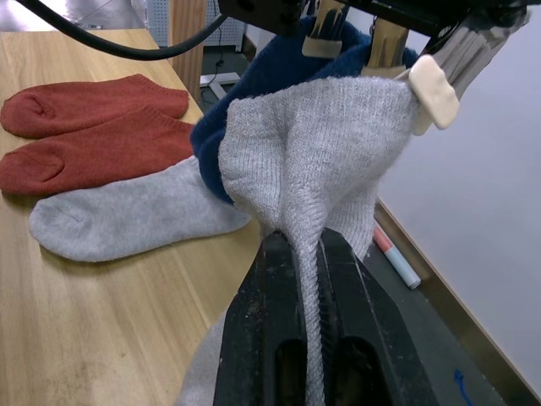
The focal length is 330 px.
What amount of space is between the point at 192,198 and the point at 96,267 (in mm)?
107

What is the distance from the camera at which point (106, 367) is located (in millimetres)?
235

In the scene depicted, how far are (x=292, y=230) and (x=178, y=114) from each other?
1.198 ft

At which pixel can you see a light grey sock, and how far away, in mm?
(325, 152), 91 mm

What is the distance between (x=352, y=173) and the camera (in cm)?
9.3

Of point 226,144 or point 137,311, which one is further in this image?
point 137,311

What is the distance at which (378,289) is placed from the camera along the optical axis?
0.218 feet

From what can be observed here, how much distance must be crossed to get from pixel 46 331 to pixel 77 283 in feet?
0.131

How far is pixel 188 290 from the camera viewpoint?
0.941 ft

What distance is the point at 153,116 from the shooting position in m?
0.386

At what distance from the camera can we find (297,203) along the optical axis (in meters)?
0.085

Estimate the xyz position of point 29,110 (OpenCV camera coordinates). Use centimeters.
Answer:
(-25.2, -9.3, 34.0)

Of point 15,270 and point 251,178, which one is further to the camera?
point 15,270

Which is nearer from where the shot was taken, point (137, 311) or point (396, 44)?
point (396, 44)

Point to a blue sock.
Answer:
(270, 85)

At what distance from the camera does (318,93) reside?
0.312 ft

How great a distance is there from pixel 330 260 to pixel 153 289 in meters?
0.245

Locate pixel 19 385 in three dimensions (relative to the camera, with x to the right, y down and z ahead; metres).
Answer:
(-0.167, 0.124, 0.217)

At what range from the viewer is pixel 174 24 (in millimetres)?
433
